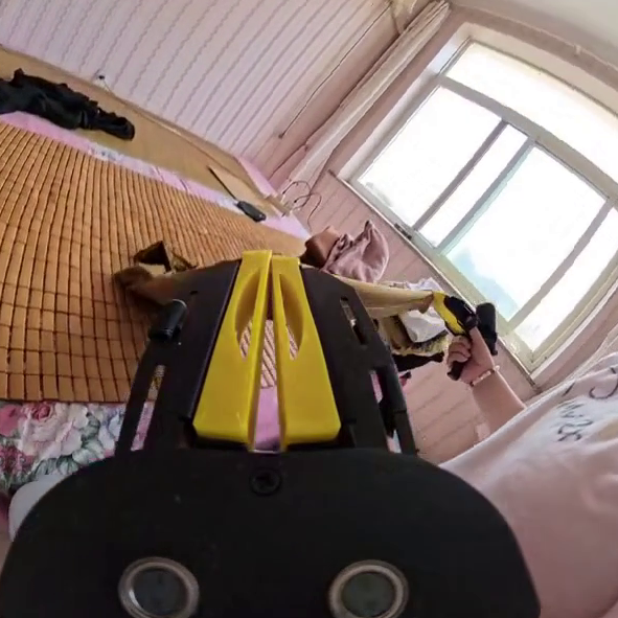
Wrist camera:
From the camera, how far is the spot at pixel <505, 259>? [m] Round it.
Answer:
1.9 metres
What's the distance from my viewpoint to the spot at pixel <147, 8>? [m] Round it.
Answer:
0.9 metres
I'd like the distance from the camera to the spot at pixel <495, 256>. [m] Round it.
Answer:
1.9 metres
